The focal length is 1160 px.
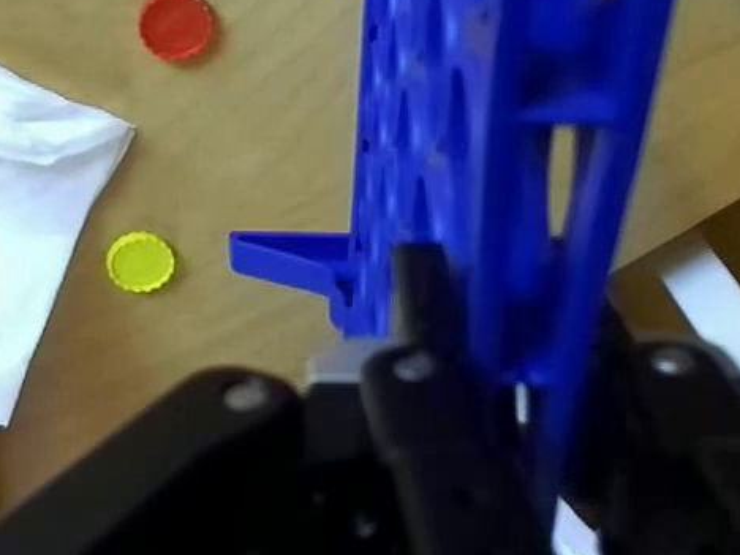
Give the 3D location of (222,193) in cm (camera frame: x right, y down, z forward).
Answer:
(-6.9, -3.9, 53.6)

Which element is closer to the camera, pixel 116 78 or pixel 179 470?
pixel 179 470

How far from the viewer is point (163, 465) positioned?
10.9cm

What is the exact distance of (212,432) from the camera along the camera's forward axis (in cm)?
11.4

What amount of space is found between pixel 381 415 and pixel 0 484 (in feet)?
1.78

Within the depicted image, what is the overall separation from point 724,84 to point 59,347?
34.7 centimetres

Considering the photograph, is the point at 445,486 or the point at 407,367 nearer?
the point at 445,486

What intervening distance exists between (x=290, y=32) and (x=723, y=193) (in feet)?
0.81

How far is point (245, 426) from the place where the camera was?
11.4 centimetres

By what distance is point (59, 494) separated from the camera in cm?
10.4

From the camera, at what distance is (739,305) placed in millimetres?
627

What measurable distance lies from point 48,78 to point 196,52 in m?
0.07

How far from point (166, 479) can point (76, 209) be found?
42.7cm

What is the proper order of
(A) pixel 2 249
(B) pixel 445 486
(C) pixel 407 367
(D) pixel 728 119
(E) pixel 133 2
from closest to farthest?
(B) pixel 445 486 < (C) pixel 407 367 < (E) pixel 133 2 < (A) pixel 2 249 < (D) pixel 728 119

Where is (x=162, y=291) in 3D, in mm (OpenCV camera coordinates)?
(-102, 7, 562)

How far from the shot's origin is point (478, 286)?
132 millimetres

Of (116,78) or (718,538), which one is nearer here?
(718,538)

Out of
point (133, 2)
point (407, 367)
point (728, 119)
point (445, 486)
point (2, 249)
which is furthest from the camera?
point (728, 119)

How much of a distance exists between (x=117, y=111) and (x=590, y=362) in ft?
1.30

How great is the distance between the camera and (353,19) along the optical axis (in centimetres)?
49.9

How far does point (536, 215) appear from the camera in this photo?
5.10 inches

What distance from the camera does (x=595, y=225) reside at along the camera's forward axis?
4.82 inches

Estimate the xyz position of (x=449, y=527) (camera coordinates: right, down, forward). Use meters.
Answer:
(0.006, 0.020, 0.096)
